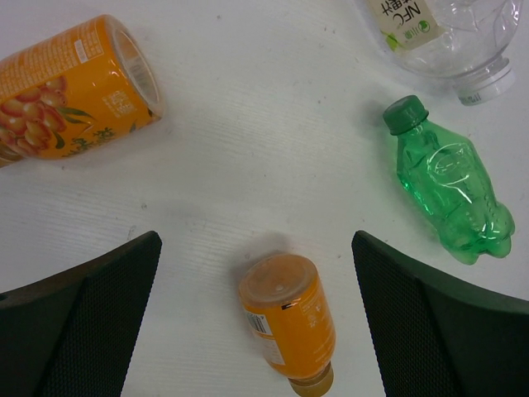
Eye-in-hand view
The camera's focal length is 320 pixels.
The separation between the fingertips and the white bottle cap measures 22.9cm.
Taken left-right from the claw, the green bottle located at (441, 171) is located 14.6cm right.
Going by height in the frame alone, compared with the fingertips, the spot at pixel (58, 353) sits lower.
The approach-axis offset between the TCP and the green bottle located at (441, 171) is 10.6cm.
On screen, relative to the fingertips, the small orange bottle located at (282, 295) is lower.
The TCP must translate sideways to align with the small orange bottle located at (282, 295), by 1.7cm right.
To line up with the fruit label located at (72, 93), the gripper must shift left.
